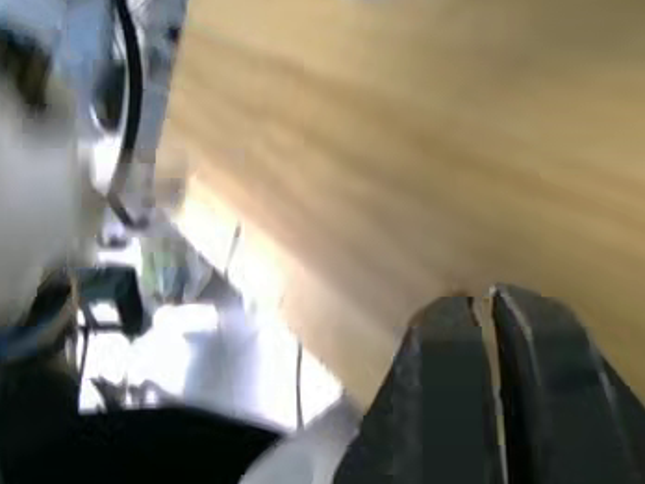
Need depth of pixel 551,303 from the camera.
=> 0.087 metres
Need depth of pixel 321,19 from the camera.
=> 0.518 metres
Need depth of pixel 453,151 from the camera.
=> 0.388 metres
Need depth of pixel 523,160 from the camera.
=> 0.347 metres
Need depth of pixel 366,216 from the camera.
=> 0.453 metres
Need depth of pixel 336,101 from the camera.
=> 0.494 metres
